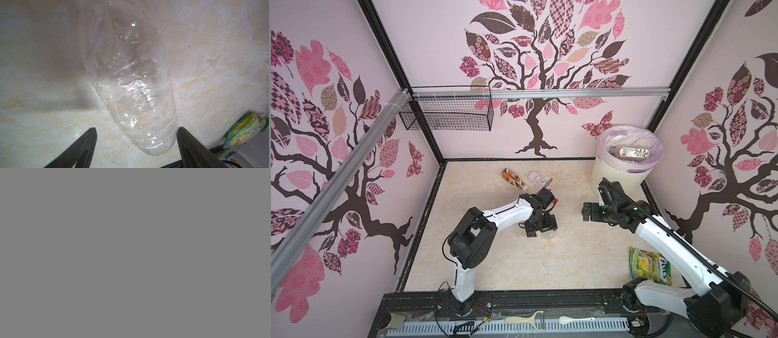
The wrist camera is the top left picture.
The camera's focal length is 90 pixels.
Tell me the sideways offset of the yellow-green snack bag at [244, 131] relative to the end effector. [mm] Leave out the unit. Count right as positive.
323
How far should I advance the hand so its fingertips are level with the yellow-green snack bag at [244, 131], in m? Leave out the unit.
0.119
